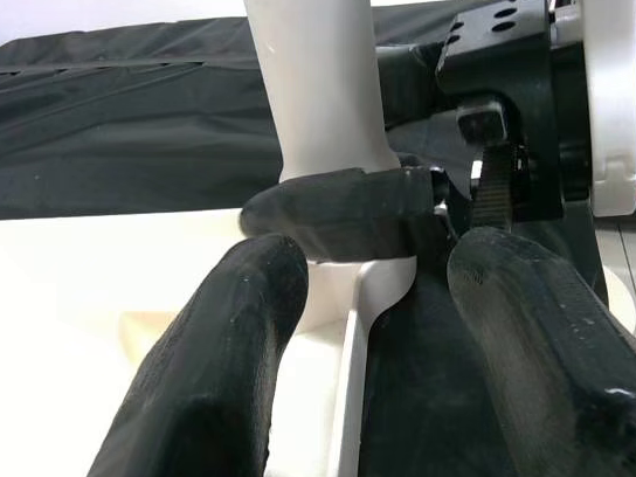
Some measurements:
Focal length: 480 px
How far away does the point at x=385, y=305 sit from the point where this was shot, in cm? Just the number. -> 19.0
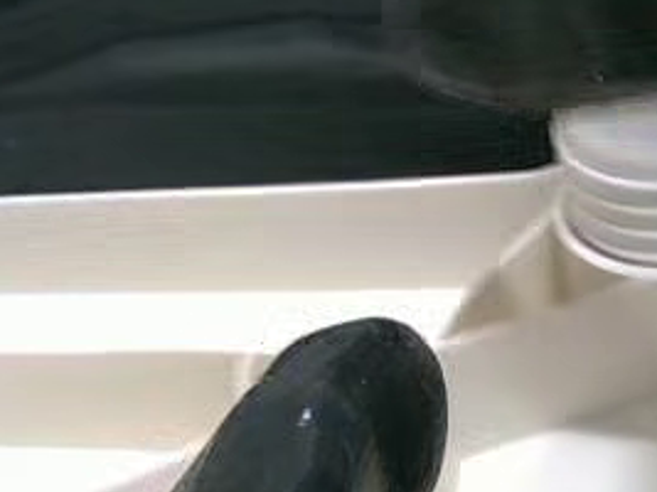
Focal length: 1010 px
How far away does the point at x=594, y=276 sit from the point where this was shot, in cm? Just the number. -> 17.8
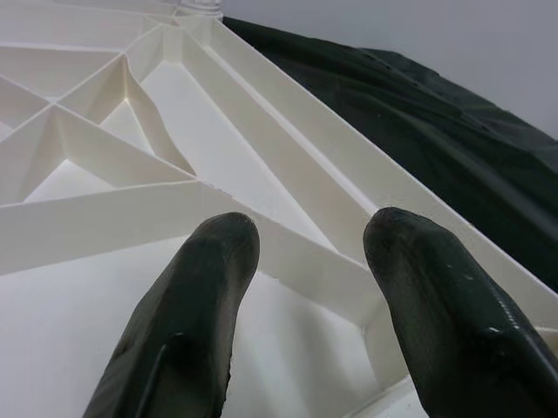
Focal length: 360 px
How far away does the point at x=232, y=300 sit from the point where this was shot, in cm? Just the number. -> 7.5
